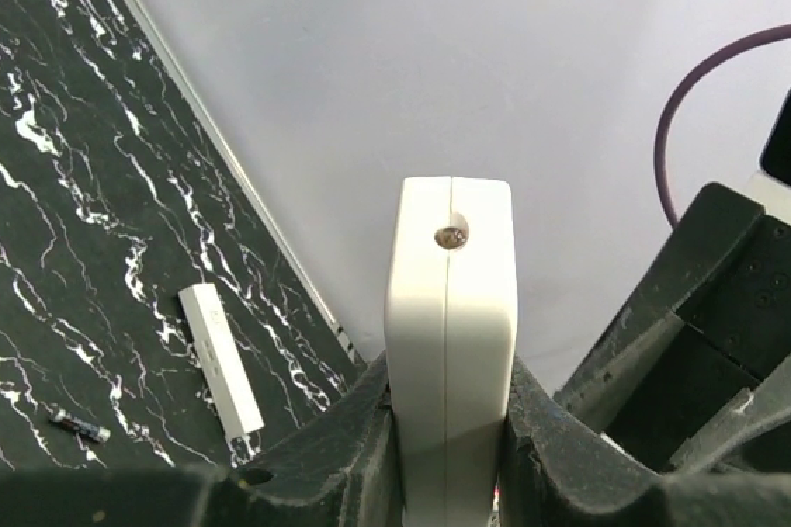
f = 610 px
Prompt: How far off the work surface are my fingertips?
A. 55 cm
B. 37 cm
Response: B. 37 cm

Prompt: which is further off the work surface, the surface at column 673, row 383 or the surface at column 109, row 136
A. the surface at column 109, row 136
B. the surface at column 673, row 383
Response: B. the surface at column 673, row 383

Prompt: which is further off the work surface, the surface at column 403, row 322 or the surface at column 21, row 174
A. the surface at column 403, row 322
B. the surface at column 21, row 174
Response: A. the surface at column 403, row 322

